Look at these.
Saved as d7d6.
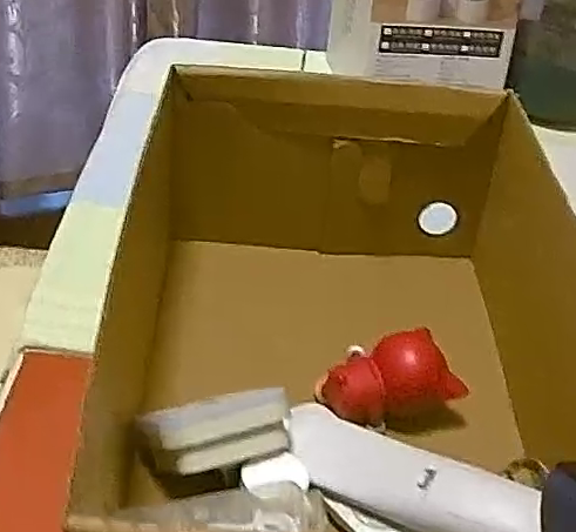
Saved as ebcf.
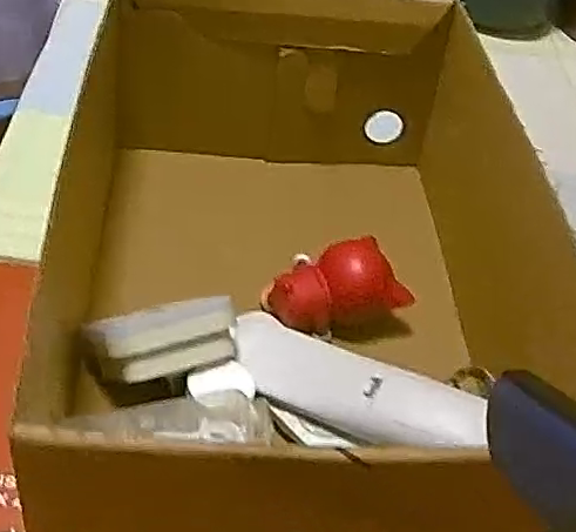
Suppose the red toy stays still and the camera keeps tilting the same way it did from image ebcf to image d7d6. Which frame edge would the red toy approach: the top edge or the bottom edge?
the bottom edge
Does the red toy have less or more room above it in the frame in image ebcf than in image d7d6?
less
